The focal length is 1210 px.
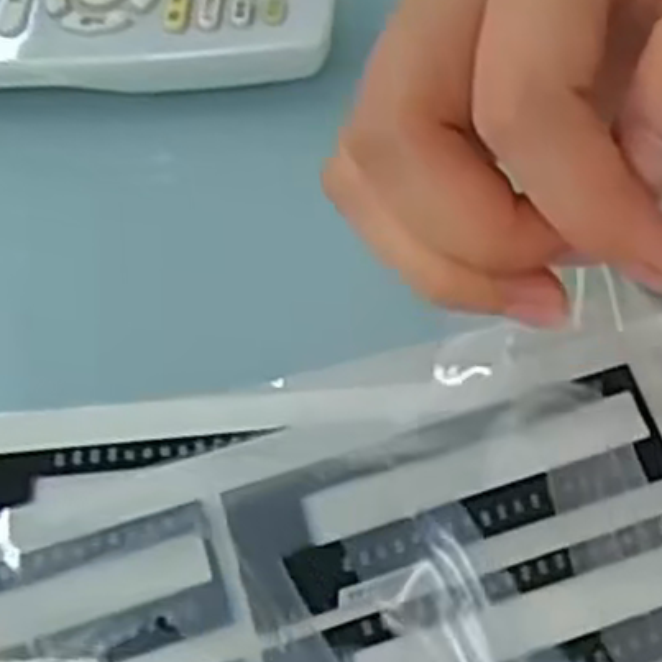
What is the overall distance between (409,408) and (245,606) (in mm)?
51

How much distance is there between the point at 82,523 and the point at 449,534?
0.235ft

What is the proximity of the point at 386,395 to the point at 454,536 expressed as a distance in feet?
0.111

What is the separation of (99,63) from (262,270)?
0.236ft

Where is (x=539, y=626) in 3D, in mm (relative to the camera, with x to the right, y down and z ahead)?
(39, 55, 226)

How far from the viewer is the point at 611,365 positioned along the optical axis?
0.250m

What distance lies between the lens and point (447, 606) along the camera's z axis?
0.229 metres

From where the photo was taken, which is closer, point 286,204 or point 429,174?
point 429,174

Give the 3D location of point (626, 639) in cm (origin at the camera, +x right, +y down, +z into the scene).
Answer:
(5.5, 5.7, 22.3)

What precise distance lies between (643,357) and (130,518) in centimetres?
10.9

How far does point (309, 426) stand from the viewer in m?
0.251

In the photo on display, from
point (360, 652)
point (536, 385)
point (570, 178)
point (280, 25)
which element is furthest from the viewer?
point (280, 25)

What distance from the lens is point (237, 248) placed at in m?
0.345

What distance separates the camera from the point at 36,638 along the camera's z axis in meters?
0.233

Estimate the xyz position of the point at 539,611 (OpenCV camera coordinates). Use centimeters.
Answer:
(3.9, 5.3, 22.8)

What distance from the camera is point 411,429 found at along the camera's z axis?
0.247 m

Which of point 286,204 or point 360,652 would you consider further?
point 286,204

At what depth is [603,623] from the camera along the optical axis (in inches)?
8.87

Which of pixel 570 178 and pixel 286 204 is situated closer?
pixel 570 178

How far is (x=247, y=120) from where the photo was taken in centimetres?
35.0

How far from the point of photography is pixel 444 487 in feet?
0.790

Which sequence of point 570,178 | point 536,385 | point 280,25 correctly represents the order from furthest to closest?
1. point 280,25
2. point 536,385
3. point 570,178

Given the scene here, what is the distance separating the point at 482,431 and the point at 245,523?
0.050 metres
